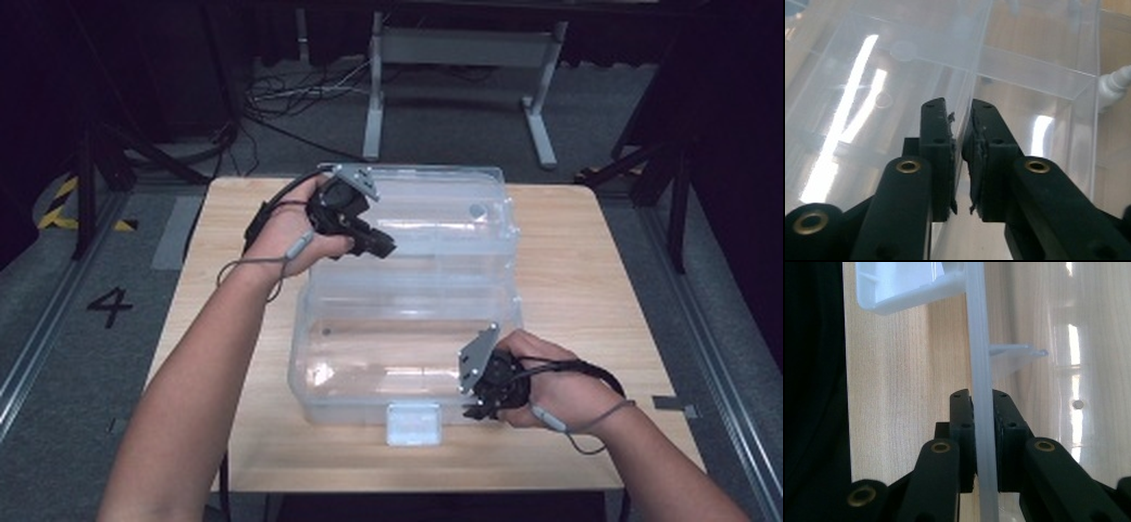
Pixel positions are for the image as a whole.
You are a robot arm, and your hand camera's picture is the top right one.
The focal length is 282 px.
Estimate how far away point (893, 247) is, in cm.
5.1
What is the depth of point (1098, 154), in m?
0.306
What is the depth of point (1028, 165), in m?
0.076
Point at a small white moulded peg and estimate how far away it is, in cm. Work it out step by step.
Location: (1118, 74)
Edge pixels: (1109, 73), (1123, 94)
Size in the image = √((1123 - 1109)² + (94 - 73)²) = 25 px
Actual size ≈ 2.4 cm
Depth = focal length × actual size / size in the image = 282 × 2.4 / 25 = 27.1 cm
